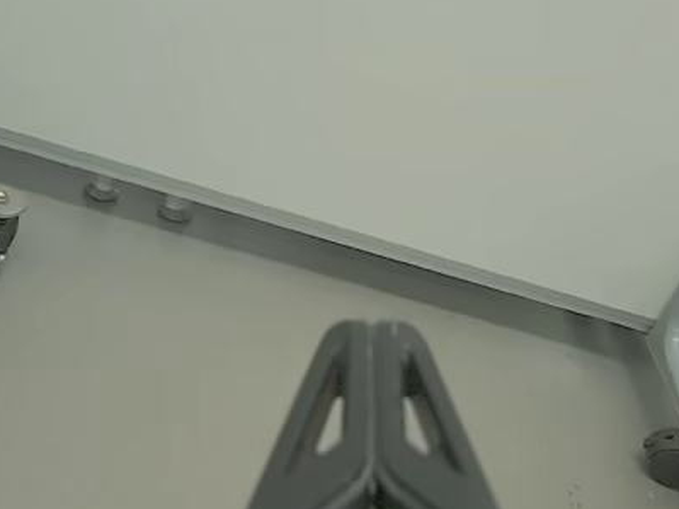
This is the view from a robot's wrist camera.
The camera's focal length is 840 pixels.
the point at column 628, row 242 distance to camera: 0.929 m
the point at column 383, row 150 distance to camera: 0.879 m
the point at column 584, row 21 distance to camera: 0.803 m
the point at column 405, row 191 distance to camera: 0.905 m
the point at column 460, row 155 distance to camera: 0.881 m
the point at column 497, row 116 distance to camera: 0.856 m
